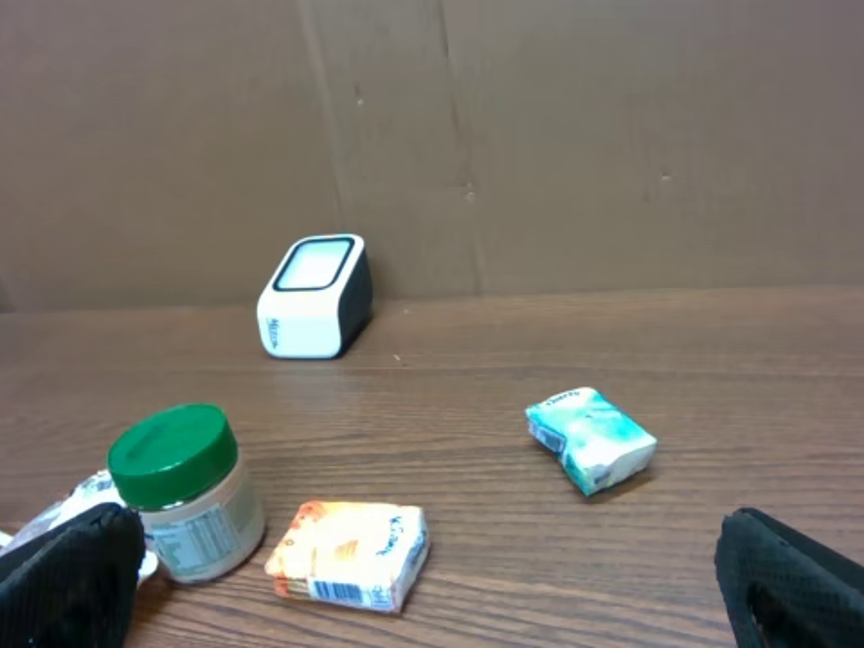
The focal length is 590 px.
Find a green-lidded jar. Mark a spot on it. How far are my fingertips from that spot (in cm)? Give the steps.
Where the fingertips would meet: pixel (440, 536), depth ≈ 9.5 cm
Green-lidded jar: pixel (177, 467), depth ≈ 30.4 cm
Ahead = object depth − fingertip depth = 30.4 − 9.5 = 20.9 cm
Right of the fingertips ≈ -13.8 cm
Down from the fingertips ≈ 4.1 cm
Total distance = √(ahead² + right² + down²) = √(20.9² + (-13.8)² + 4.1²) = 25.4 cm
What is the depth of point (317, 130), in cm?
63.3
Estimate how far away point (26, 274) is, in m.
0.897
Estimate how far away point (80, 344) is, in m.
0.712
